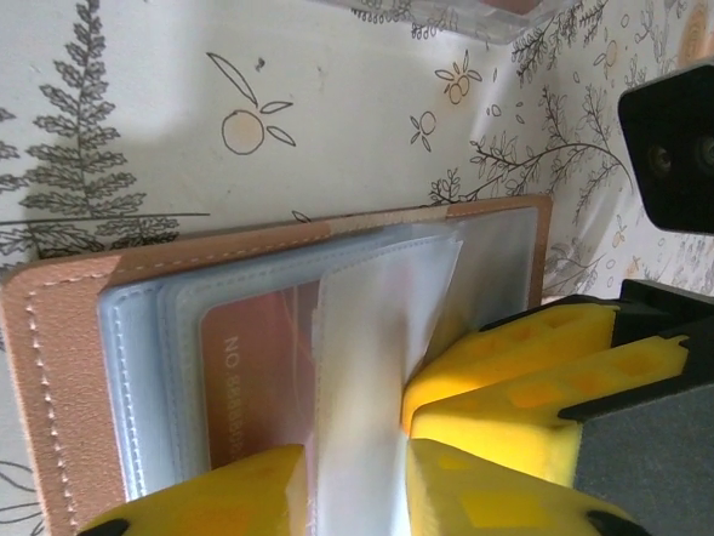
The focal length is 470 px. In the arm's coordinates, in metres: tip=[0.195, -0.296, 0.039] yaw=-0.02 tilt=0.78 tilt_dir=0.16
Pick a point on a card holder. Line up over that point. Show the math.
Card holder: at (60, 376)
Going straight down, the gripper lands at: (309, 432)
Error right in the image ≈ -0.043 m
Error up in the image ≈ 0.028 m
Image right, in the arm's axes = (cos(yaw), sin(yaw)) = (cos(-0.02), sin(-0.02)) = (1.000, -0.020)
Image up, in the arm's axes = (-sin(yaw), cos(yaw)) = (0.020, 1.000)
Move = error right × image right + error up × image up = -0.043 × (1.000, -0.020) + 0.028 × (0.020, 1.000) = (-0.042, 0.029) m
Target = tip + move = (0.195, -0.296) + (-0.042, 0.029) = (0.153, -0.267) m
Distance to move = √((-0.042)² + 0.029²) = 0.051 m
Lined up to begin with (within 0.02 m)? 0.051 ≥ 0.02, so no
